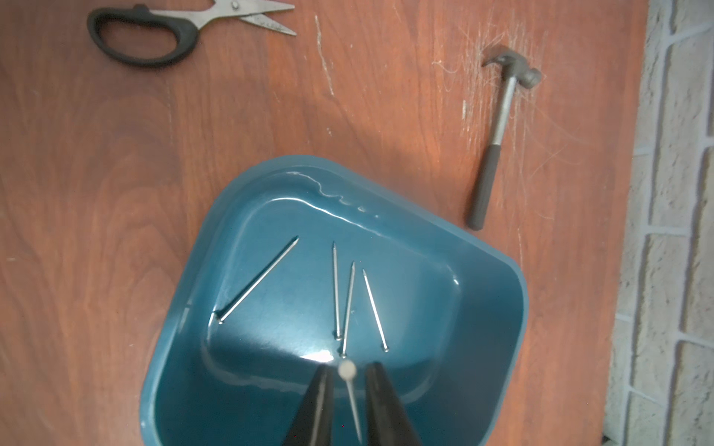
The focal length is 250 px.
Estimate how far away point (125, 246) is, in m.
0.154
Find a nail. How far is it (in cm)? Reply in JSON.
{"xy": [385, 347], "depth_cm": 22.5}
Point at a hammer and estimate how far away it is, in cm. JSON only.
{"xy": [517, 71], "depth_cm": 25.2}
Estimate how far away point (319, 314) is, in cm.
20.2
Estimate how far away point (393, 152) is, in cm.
21.8
